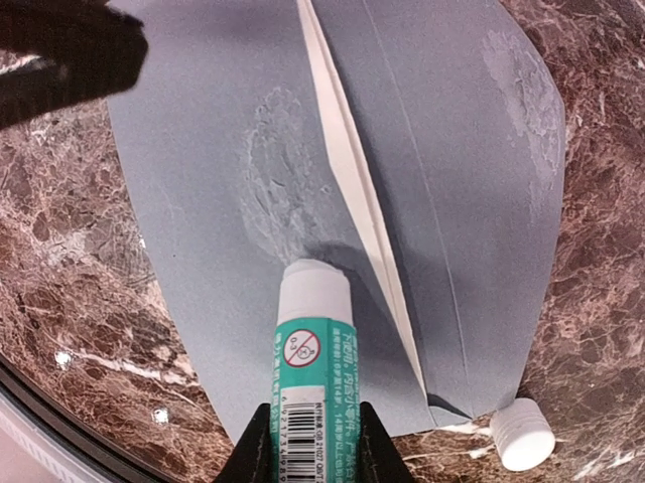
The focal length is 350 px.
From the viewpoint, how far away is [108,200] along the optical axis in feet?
0.44

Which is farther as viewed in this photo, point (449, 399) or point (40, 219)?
point (40, 219)

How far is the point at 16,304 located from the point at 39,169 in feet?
0.32

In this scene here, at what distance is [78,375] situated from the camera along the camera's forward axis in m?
0.16

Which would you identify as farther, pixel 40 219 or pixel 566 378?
pixel 40 219

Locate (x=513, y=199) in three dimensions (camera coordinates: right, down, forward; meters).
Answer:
(0.068, -0.014, 0.103)

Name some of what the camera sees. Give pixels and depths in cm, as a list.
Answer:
- white cap [523, 435]: 9.8 cm
- green-labelled glue stick [315, 373]: 7.4 cm

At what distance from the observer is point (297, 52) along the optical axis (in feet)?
0.35

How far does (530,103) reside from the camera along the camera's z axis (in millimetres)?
95

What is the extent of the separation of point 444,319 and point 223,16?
5.43 inches

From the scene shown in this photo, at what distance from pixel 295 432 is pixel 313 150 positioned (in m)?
0.08

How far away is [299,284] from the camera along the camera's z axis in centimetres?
8.9

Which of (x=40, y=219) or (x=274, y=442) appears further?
(x=40, y=219)

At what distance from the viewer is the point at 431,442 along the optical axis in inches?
5.05

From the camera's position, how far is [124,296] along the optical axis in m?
0.14

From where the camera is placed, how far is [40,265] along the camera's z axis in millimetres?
152

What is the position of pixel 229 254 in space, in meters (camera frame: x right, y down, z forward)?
(-0.031, 0.004, 0.124)
